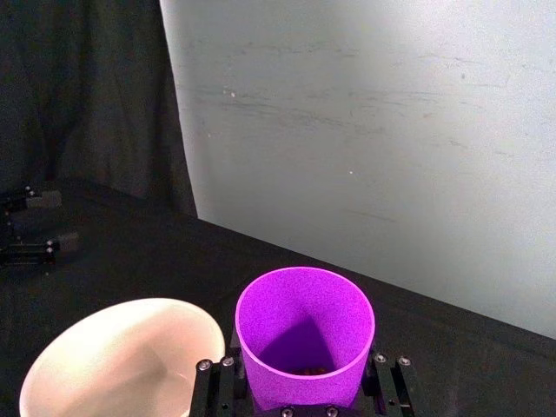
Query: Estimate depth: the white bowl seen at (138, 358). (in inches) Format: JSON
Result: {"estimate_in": 12.1}
